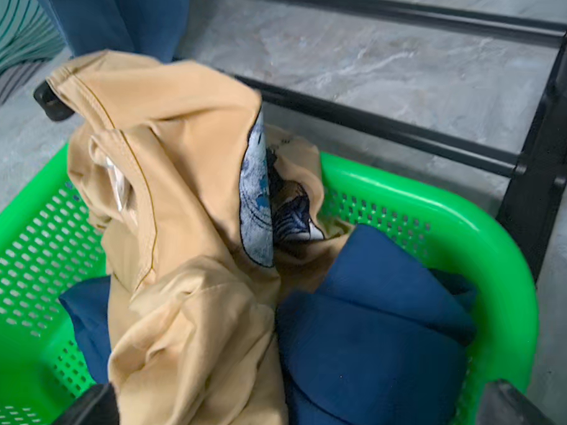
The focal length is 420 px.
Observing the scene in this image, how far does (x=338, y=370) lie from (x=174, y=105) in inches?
6.42

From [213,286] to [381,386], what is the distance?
8.5 cm

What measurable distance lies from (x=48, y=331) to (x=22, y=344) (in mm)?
22

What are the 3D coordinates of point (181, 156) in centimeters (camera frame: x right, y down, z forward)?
(-5.9, -3.2, 24.2)

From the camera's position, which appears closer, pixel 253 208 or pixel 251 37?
pixel 253 208

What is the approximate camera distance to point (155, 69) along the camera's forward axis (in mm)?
260

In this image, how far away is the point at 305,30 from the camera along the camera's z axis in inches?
20.70

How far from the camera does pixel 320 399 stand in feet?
0.627

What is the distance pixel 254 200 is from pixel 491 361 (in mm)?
143

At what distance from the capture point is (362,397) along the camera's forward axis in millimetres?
187

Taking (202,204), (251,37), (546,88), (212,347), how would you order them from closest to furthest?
(212,347) → (202,204) → (546,88) → (251,37)

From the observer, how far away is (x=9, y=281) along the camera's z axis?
355 mm

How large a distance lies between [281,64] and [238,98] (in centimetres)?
31.0

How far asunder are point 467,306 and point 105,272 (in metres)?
0.327

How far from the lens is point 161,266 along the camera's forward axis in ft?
0.768

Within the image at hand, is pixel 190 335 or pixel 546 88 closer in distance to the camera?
pixel 190 335

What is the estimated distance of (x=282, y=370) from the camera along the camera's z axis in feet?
0.672

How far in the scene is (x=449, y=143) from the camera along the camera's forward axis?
1.156 ft

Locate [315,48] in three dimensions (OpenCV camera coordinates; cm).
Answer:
(4.0, -19.2, 50.4)

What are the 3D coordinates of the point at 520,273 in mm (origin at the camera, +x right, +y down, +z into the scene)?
(124, 29, 222)

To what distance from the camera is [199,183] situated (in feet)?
0.765

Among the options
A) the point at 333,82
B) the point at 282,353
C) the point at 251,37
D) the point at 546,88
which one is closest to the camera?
the point at 282,353

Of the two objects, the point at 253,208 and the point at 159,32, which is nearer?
the point at 253,208
